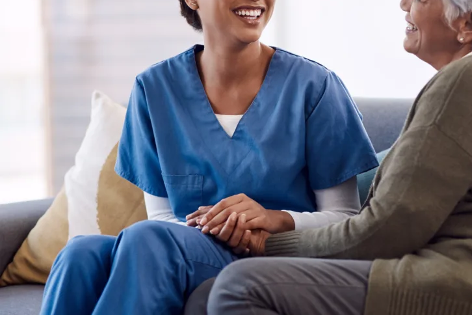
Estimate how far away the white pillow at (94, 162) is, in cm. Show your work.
Endpoints: (100, 91), (69, 239)
Actual size ≈ 31.5 cm
Size in pixels = √((100 − 69)² + (239 − 91)²) = 151 px
Focal length ≈ 1610 px
Depth = focal length × actual size / size in pixels = 1610 × 31.5 / 151 = 335.9 cm
